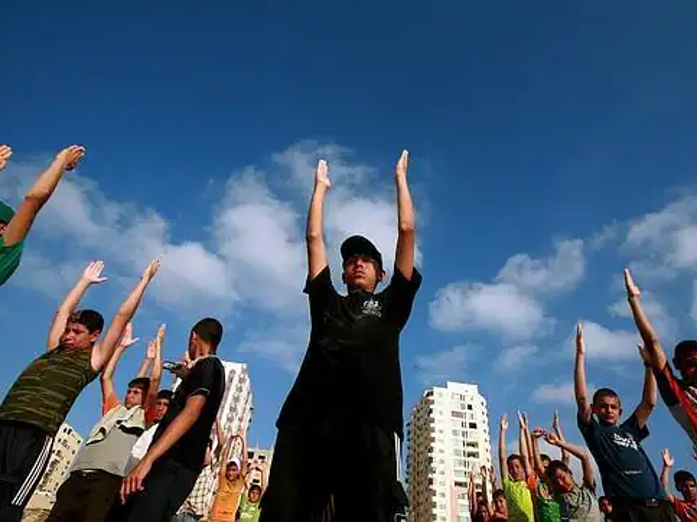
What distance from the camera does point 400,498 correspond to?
2.68 m

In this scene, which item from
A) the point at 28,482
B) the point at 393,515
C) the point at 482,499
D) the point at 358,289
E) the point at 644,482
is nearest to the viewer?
the point at 393,515

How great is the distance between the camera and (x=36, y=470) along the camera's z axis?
454cm

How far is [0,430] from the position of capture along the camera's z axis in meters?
4.36

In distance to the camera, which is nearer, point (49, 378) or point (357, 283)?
point (357, 283)

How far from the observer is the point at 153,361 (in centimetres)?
810

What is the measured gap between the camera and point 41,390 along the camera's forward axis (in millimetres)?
4700

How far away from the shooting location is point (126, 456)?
21.4ft

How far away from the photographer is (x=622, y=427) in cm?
620

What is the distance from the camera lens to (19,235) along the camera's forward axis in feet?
13.5

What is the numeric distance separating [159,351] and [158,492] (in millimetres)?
4295

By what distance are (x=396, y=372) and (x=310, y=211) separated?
1.40m

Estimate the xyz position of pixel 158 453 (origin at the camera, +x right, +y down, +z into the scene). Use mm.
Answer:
(-1508, 1539, 3917)

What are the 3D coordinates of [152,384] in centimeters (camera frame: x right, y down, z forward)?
(-289, 183, 728)

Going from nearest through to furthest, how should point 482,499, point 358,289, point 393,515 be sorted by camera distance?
1. point 393,515
2. point 358,289
3. point 482,499

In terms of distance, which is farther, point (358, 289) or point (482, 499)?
point (482, 499)

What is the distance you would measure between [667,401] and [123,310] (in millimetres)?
5982

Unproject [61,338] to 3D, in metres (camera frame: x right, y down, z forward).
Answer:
(-3.06, 0.83, 5.34)

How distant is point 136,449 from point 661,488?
7021 mm

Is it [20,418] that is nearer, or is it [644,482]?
[20,418]

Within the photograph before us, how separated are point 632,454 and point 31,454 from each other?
6.62 metres

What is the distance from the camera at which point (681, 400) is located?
455 centimetres

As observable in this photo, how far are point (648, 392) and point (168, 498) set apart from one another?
5877 millimetres
